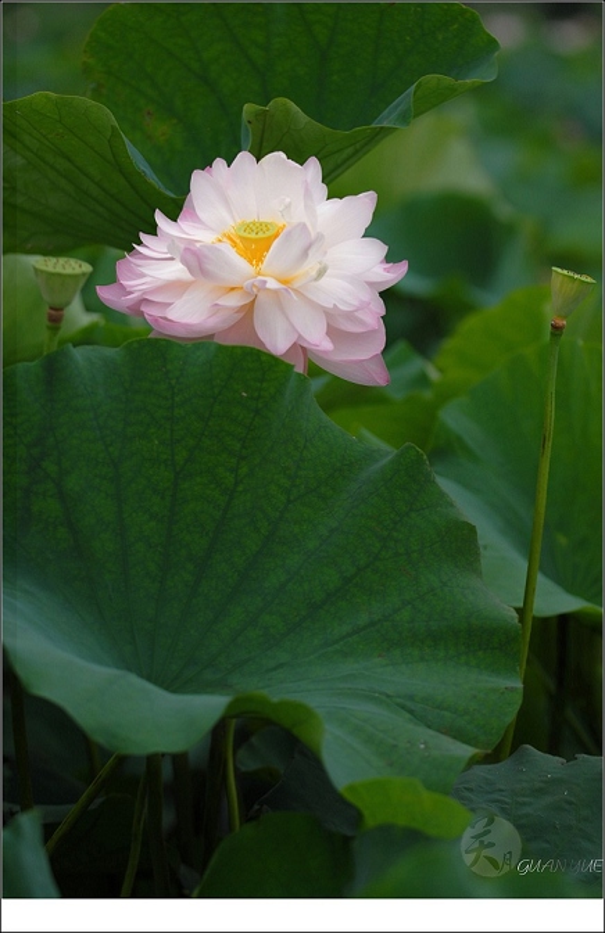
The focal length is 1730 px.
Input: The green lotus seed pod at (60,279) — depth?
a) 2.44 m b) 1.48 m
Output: b
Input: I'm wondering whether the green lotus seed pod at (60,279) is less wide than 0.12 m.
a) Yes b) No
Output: a
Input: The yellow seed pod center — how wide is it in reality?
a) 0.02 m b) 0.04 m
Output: b
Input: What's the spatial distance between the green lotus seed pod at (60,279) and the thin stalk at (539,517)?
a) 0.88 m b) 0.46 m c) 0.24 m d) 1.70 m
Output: b
